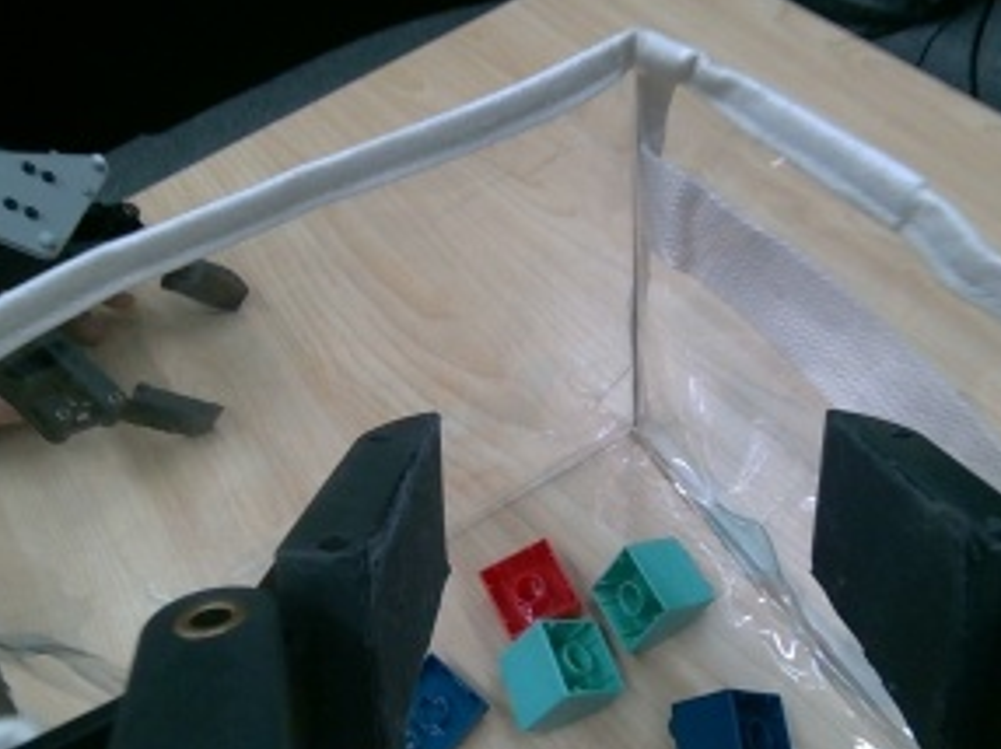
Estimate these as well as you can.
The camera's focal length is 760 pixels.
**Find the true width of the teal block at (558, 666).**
Around 1.7 inches

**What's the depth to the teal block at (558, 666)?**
Around 11.2 inches

